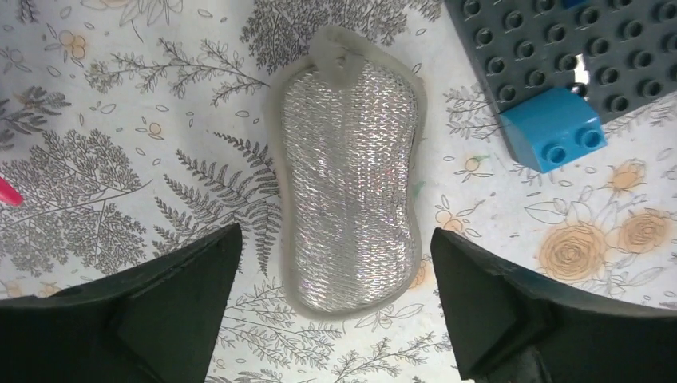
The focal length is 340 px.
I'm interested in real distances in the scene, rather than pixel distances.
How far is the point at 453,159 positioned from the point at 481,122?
2.7 centimetres

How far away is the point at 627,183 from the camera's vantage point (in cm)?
20.2

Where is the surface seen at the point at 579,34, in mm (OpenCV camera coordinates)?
(123, -83, 174)

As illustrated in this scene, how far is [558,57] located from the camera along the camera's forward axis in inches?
7.00

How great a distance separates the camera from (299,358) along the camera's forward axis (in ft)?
0.838

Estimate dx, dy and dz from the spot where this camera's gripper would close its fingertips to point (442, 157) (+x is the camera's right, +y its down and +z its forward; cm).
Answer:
(6.4, -4.1, 5.8)

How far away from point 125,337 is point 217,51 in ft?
0.574

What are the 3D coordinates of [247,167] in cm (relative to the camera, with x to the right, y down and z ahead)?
(-5.9, -1.8, 21.9)

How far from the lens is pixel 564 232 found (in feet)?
0.699

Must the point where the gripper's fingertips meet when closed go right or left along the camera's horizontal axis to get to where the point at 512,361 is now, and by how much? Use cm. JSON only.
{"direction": "right", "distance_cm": 4.3}

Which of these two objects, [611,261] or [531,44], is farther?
[611,261]

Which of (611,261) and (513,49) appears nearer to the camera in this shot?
(513,49)

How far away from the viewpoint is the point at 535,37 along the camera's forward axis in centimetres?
17.7

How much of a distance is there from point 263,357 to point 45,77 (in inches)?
9.38

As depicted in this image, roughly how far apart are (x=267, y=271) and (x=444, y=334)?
13.2cm

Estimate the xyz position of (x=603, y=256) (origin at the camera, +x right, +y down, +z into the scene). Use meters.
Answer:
(0.167, 0.039, 0.215)

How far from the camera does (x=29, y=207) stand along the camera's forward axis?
0.786ft

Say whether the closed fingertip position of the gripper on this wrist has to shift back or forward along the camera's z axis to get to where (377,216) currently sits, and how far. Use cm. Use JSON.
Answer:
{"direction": "forward", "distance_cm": 5.7}

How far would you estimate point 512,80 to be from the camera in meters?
0.183

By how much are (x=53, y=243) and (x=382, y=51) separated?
0.265m

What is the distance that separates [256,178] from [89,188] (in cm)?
11.8

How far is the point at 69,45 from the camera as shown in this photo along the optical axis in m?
0.208

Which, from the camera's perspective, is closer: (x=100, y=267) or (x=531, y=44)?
(x=531, y=44)

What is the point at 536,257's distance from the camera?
0.219 metres

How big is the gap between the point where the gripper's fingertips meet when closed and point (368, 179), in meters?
0.059
